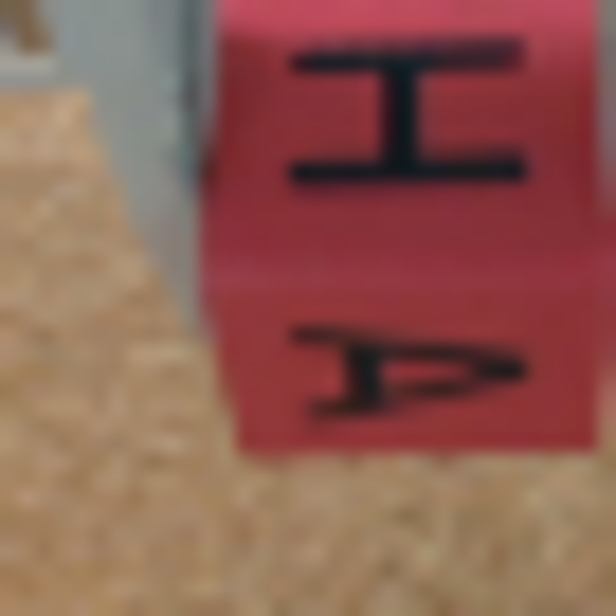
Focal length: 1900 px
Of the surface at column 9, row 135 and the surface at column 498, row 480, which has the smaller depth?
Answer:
The surface at column 498, row 480.
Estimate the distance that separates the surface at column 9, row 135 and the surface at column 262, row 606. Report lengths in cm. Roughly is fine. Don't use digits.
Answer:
Twelve centimetres.
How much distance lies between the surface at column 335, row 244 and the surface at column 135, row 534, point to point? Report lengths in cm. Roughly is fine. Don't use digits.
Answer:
Fourteen centimetres.
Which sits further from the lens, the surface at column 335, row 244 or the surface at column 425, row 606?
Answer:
The surface at column 425, row 606.
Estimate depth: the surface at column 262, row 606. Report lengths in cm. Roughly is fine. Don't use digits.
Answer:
Twenty-nine centimetres.
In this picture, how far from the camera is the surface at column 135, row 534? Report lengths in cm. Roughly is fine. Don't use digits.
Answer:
Thirty-one centimetres.
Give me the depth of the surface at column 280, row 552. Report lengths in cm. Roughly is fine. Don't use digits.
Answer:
Thirty centimetres.
